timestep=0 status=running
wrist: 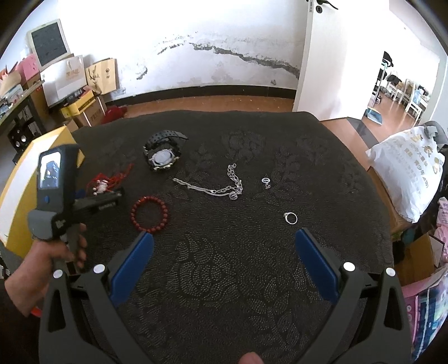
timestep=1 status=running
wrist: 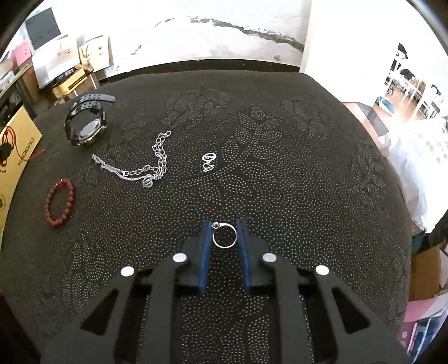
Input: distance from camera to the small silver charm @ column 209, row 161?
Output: 15.9 cm
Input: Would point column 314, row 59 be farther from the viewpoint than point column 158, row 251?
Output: yes
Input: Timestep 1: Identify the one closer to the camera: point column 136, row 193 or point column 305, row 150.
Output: point column 136, row 193
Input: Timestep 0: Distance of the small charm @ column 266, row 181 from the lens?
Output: 28.1 cm
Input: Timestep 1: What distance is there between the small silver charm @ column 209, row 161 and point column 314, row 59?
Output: 99.5 cm
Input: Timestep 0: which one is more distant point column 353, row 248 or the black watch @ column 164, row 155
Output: the black watch @ column 164, row 155
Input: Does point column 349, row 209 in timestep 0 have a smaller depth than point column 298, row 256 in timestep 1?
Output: no
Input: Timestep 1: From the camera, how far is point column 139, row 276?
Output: 6.3 cm
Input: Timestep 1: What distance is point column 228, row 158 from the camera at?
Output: 16.3 cm
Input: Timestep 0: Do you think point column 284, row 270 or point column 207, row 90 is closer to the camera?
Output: point column 284, row 270
